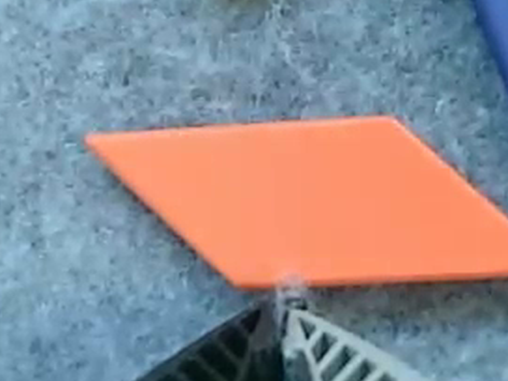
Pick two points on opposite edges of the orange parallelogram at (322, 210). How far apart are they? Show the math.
Real span ≈ 2.5 cm
Opposite edges: (319, 120), (326, 286)
Span in the image = sqrt((326 - 319)^2 + (286 - 120)^2) = 166 px
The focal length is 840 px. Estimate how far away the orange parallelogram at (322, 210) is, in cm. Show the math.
Distance = focal length * real span / span in the image = 840 * 2.5 / 166 = 12.7 cm
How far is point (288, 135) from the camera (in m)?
0.127
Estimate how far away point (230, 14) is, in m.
0.139
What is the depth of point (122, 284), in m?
0.137
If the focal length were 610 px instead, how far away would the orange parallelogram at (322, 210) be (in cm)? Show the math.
Distance = focal length * real span / span in the image = 610 * 2.5 / 166 = 9.2 cm
